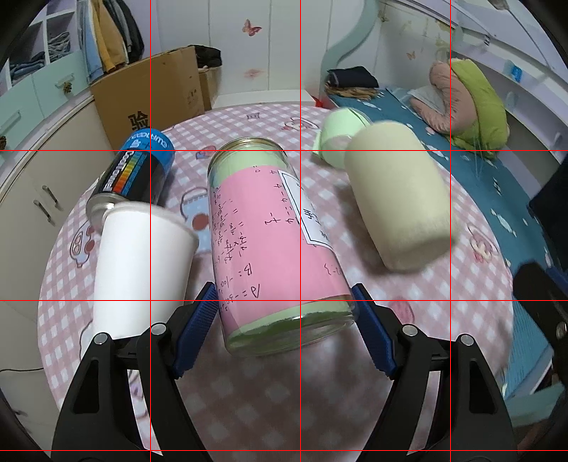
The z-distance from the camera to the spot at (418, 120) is 105.7 cm.
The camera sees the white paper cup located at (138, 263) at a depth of 9.3 cm.
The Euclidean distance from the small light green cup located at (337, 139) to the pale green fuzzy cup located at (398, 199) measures 10.5 cm.
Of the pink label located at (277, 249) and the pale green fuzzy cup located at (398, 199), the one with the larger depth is the pale green fuzzy cup.
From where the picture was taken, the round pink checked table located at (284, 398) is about 10.2 cm away.
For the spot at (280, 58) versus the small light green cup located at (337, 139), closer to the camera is the small light green cup located at (337, 139).
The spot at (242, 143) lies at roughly 14.5 cm from the camera.
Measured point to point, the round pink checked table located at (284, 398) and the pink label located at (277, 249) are 9.4 cm apart.
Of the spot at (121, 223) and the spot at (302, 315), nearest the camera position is the spot at (302, 315).
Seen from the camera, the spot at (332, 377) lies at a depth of 11.0 cm.
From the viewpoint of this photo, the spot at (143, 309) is 8.6 cm away.
